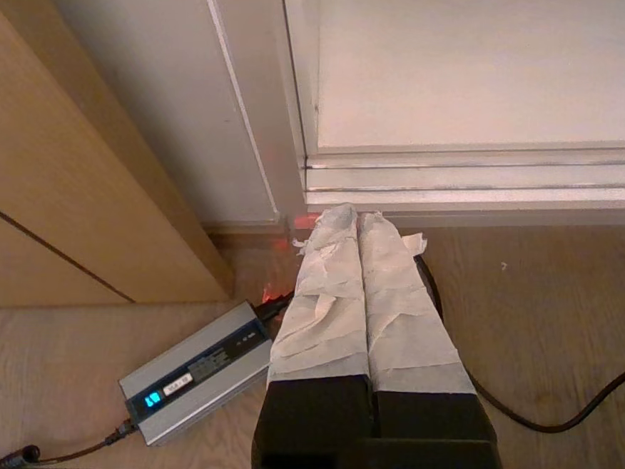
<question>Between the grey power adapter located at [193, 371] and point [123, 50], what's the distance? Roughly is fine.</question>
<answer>Approx. 0.41 m.</answer>
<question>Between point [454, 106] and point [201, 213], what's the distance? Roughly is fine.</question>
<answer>Approx. 0.46 m.</answer>
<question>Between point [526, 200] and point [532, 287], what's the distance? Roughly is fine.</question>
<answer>Approx. 0.13 m.</answer>
